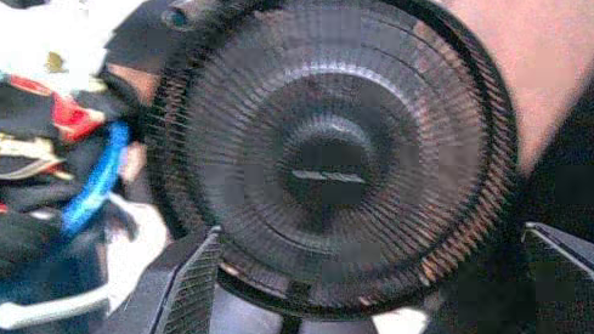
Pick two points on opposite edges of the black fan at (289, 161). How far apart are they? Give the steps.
Physical span ≈ 33.7 cm
Edge pixels: (166, 72), (449, 277)
Apparent span = √((449 − 166)² + (277 − 72)²) = 349 px
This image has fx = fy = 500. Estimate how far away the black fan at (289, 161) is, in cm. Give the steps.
Depth = focal length × physical span / apparent span = 500 × 33.7 / 349 = 48.3 cm
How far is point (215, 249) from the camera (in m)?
0.108
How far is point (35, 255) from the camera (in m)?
0.289
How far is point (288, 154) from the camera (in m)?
0.456
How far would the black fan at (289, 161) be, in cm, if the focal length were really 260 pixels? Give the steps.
Depth = focal length × physical span / apparent span = 260 × 33.7 / 349 = 25.1 cm
